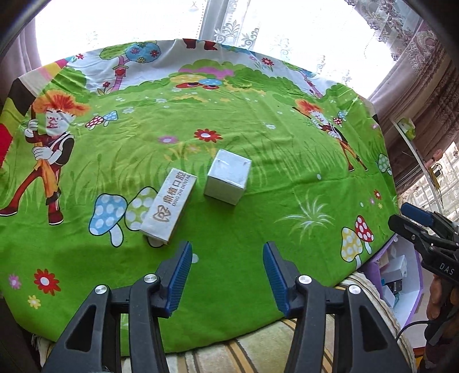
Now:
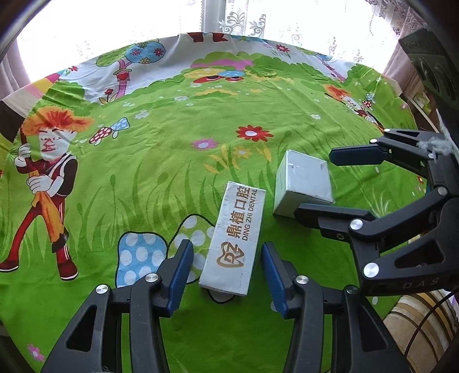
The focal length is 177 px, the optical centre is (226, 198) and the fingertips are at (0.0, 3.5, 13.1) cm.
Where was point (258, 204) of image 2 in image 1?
[189, 185]
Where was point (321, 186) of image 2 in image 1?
[237, 176]
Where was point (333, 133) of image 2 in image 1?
[282, 142]
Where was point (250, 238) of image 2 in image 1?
[177, 205]
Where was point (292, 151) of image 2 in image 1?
[223, 150]
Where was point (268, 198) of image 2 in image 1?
[202, 183]
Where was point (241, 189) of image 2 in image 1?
[180, 173]
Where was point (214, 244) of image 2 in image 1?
[153, 205]
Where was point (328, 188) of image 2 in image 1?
[243, 179]
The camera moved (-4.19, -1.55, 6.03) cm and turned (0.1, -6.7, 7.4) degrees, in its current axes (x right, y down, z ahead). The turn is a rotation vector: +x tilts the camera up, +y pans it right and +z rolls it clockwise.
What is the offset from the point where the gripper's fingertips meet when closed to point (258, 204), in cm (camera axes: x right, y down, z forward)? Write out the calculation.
Same point in image 1: (189, 185)
Lens distortion: small
Without the rotation = (189, 185) rotated by (-0.1, 6.7, -7.4) degrees = (209, 189)
Disparity in x = 209 − 258 = -49 px
Pixels from centre = 209 − 226 = -17 px
Depth = (focal length × move right − pixels from centre × move ahead) ÷ disparity = (177 × (-4.19) − (-17) × 6.03) ÷ (-49) = (-741.63 − (-102.51)) ÷ (-49) = -639.12 ÷ (-49) = 13.0 cm
Right of the camera = (x − centre x) × depth ÷ focal length = (258 − 226) × 13.0 ÷ 177 = 2.4 cm
Down from the camera = (y − centre y) × depth ÷ focal length = (204 − 198) × 13.0 ÷ 177 = 0.4 cm
From the fingertips = (right, down, depth) − fingertips = (2.4, 0.4, 13.0) − (0.0, 3.5, 13.1) = (2.4, -3.1, -0.1) cm
Between the fingers? no
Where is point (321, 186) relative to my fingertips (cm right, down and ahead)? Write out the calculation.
Same point in image 1: (237, 176)
Lens distortion: too large to triangulate
Depth by eye ≈ 12.0 cm
Right of the camera ≈ 7.2 cm
Down from the camera ≈ -0.9 cm
From the fingertips = (right, down, depth) − fingertips = (7.2, -0.9, 12.0) − (0.0, 3.5, 13.1) = (7.2, -4.4, -1.1) cm
Between the fingers? no
